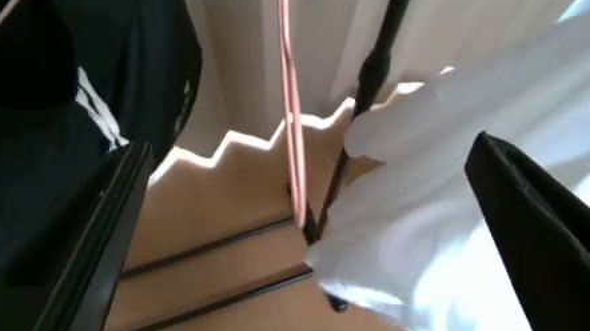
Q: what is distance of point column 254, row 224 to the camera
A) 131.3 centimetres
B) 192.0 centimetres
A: A)
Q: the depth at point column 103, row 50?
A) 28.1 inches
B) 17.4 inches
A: B)
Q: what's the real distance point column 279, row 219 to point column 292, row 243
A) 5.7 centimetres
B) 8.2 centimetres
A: B)
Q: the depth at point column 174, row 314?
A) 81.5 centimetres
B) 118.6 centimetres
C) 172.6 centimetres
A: B)
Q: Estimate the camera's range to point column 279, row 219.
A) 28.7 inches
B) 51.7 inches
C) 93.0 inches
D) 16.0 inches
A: B)
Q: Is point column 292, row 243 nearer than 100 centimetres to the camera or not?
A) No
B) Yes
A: A)
